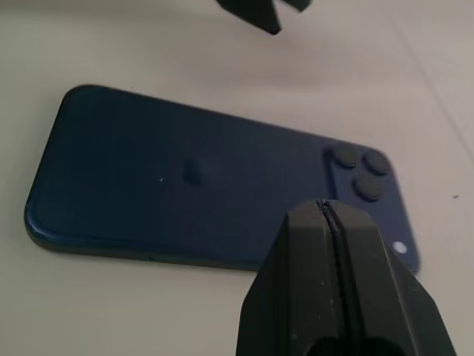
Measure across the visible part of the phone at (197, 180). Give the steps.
Physical size ≈ 15.9 cm
Endpoints: (39, 164), (402, 201)
Size in pixels = √((402 − 39)² + (201 − 164)²) = 365 px
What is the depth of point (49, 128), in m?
0.159
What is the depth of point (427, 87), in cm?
29.7
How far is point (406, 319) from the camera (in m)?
0.061
